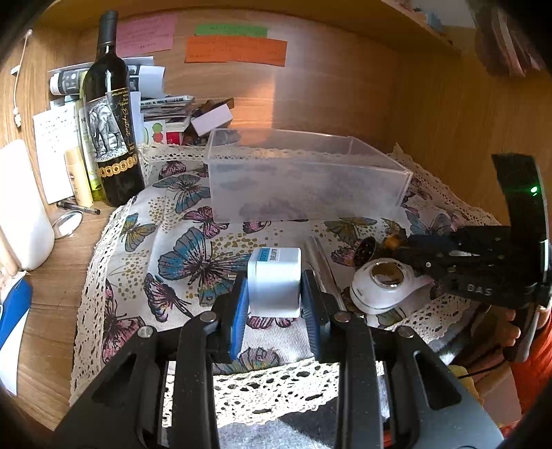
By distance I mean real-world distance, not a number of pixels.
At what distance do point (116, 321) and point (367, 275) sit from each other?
19.6 cm

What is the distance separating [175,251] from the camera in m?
0.183

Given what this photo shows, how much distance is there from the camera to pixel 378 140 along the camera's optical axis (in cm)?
53.0

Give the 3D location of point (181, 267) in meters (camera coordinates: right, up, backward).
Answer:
(-0.083, -0.039, -0.171)

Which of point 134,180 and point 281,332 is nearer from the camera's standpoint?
point 281,332

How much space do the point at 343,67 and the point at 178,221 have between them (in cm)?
48.5

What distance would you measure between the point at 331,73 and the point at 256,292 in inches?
19.47

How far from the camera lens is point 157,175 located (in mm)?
295

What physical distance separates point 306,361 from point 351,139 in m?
0.361

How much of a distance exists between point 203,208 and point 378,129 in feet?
1.716

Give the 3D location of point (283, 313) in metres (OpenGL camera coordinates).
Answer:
(0.004, -0.052, -0.115)

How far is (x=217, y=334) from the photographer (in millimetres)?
68

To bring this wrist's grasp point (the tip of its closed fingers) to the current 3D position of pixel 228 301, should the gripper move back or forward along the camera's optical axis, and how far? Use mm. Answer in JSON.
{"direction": "back", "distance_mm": 45}

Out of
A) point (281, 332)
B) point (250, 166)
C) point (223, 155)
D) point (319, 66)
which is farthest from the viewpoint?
point (319, 66)

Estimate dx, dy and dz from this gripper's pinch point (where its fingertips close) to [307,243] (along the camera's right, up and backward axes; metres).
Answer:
(0.032, 0.014, -0.083)

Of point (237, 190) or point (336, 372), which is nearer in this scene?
point (336, 372)

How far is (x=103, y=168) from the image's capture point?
204mm

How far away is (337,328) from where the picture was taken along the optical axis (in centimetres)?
6.9

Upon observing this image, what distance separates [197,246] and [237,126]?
0.320 meters

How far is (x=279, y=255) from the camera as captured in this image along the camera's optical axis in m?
0.115

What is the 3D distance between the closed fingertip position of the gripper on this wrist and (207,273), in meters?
0.071

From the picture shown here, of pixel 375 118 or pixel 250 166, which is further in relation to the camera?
pixel 375 118

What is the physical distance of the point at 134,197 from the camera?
9.48 inches

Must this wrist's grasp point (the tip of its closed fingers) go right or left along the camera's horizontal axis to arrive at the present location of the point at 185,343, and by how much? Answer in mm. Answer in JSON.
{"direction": "left", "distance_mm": 29}

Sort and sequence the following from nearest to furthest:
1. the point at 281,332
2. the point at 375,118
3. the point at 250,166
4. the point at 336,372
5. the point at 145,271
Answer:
the point at 336,372 < the point at 281,332 < the point at 145,271 < the point at 250,166 < the point at 375,118

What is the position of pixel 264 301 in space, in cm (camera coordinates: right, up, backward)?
(-0.6, -4.3, -11.2)

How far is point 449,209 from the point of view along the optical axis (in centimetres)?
32.6
